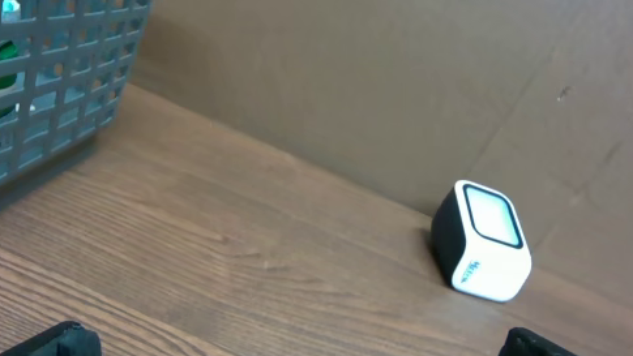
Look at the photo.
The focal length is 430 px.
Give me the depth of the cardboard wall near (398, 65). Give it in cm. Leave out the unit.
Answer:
57.6
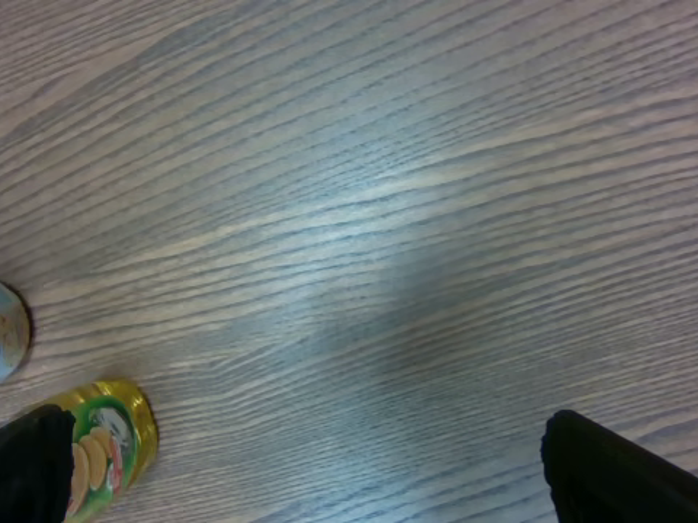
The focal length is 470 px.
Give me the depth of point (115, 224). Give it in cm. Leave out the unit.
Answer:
27.2
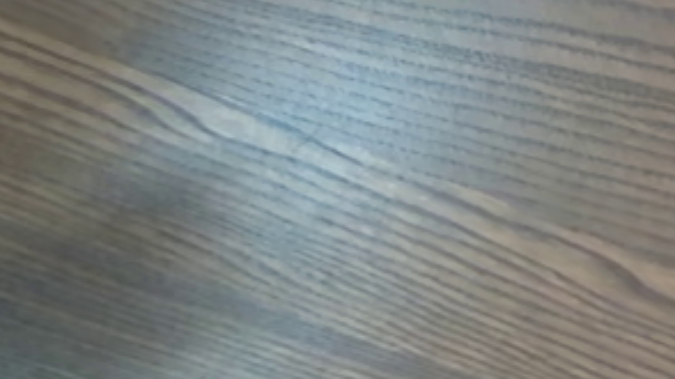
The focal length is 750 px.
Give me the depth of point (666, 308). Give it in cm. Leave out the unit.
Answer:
34.4
